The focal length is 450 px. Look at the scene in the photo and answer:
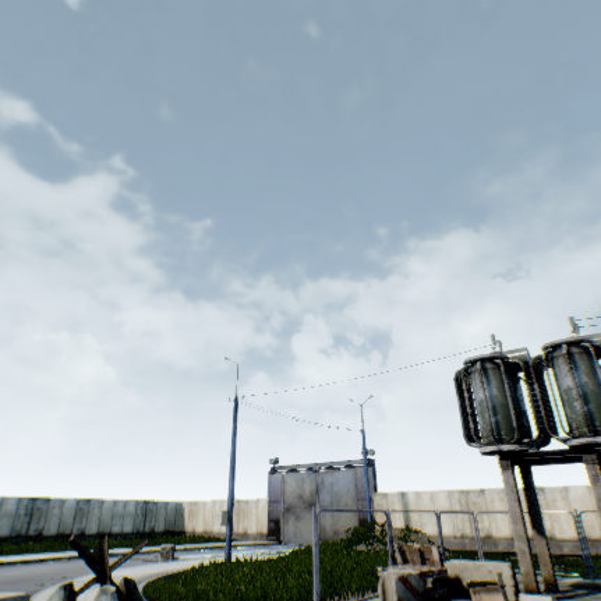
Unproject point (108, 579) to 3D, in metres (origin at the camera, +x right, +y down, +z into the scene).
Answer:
(-4.75, 6.89, 11.06)

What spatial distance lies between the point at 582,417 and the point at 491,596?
5.06 meters

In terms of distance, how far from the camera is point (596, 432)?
12194 millimetres

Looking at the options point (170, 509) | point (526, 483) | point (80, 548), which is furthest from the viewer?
point (170, 509)

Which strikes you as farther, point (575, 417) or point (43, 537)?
point (43, 537)

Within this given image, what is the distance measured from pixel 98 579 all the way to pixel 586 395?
13728mm

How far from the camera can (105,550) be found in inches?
471

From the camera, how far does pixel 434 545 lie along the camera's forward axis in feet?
41.4

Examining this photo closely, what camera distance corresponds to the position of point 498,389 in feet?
46.4

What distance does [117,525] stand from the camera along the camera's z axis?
42.0 m

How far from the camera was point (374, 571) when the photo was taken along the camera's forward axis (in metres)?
16.7

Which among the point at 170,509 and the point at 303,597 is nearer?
the point at 303,597

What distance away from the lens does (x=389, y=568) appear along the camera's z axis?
1183 centimetres

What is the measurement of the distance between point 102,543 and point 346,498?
28.3 metres

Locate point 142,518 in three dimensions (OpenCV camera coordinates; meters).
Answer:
(-15.58, 21.54, 44.15)

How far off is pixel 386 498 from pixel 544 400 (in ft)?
79.0

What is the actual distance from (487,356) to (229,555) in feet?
50.2

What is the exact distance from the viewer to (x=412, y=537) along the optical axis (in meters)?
26.5

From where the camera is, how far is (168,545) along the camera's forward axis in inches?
924

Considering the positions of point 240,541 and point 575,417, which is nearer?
point 575,417

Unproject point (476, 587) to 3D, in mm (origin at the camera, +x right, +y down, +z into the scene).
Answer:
(4295, 7095, 11293)

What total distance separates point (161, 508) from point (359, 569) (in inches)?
1393

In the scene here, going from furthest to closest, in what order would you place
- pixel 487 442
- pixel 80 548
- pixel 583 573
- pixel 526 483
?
pixel 583 573
pixel 526 483
pixel 487 442
pixel 80 548
